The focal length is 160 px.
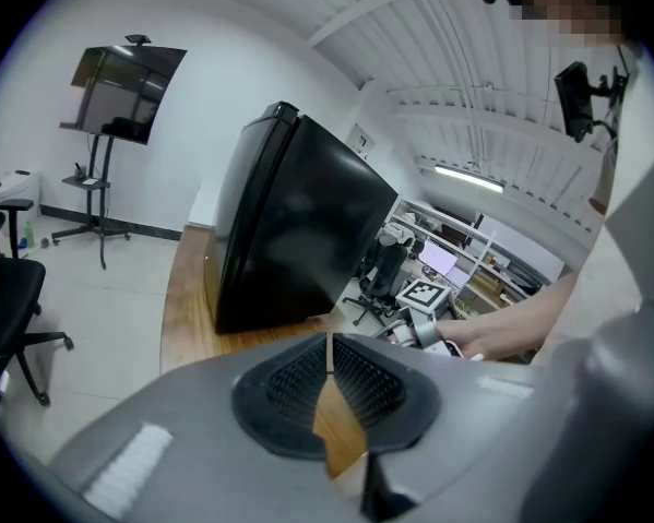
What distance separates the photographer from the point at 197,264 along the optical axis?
486mm

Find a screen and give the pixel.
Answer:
[128,80]

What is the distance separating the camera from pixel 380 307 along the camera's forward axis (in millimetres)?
2232

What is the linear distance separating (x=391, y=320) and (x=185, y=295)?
8.204 feet

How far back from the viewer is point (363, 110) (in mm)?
1672

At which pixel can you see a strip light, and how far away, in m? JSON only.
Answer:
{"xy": [468, 177], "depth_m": 1.910}

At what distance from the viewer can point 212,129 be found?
112.0 centimetres

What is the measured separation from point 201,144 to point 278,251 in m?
1.780

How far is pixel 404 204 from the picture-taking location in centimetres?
342.8

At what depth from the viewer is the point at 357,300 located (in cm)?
218.5

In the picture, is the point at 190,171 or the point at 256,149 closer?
the point at 256,149

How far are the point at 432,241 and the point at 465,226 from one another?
2.433 feet

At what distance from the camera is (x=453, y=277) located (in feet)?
6.726

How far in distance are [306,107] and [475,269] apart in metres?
3.275

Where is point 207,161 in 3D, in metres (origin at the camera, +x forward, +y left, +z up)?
(1.269, 1.190, 0.993)

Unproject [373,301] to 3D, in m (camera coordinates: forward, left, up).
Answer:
(2.086, -0.613, -0.533)

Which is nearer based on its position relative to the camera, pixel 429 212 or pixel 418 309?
pixel 418 309

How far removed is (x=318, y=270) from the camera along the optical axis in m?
0.412

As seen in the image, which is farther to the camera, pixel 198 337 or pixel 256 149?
pixel 198 337
